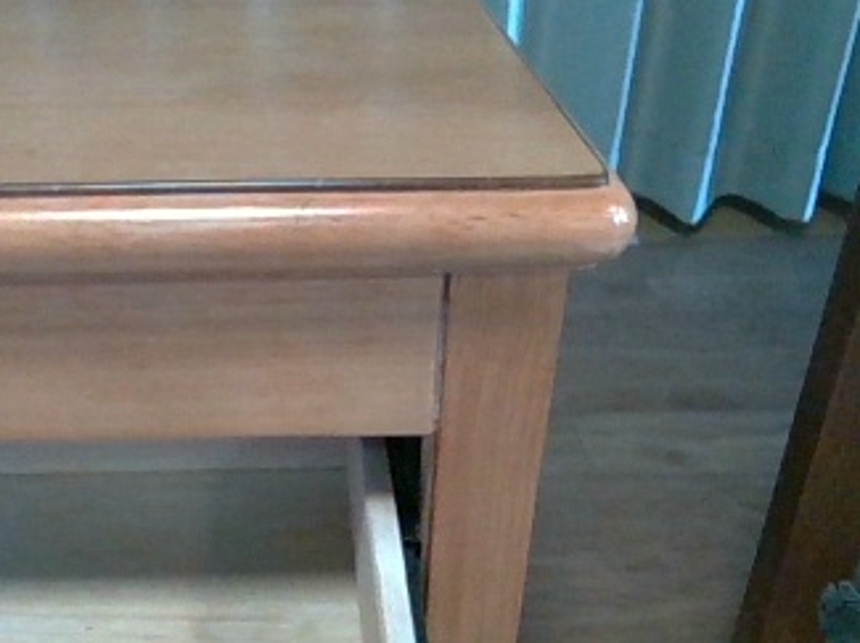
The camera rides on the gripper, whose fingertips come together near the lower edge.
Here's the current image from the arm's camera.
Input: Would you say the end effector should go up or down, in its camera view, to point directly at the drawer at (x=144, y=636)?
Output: Down.
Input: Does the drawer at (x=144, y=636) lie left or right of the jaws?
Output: Left.
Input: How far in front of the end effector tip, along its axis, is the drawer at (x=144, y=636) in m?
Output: 0.244m.
